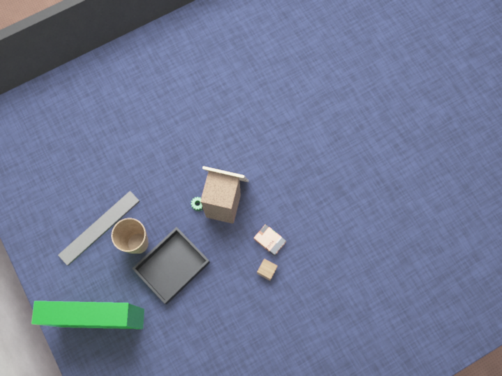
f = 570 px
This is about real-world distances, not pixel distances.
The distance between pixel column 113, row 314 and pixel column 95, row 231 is 23.0 cm.
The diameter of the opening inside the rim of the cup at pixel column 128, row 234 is 5.8 cm.
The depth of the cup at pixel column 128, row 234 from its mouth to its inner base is 8.8 cm.
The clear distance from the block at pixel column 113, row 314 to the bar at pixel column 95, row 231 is 7.9 cm.
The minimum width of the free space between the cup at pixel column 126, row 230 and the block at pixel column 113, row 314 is 9.5 cm.
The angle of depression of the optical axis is 74°.
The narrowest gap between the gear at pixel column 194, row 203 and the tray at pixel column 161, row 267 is 5.0 cm.
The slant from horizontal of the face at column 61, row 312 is 0°.
